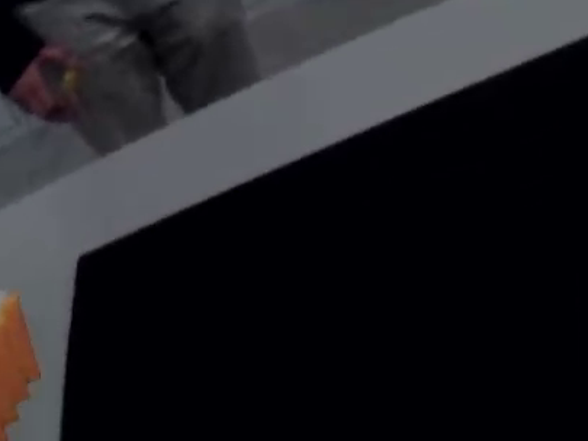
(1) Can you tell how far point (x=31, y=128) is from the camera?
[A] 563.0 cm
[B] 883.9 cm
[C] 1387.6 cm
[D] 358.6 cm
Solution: D
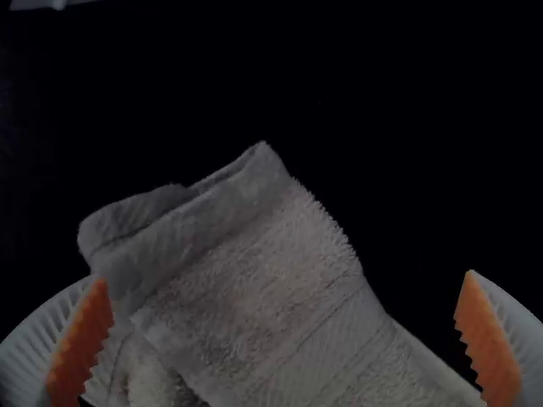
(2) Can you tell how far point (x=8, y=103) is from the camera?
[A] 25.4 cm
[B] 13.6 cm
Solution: A
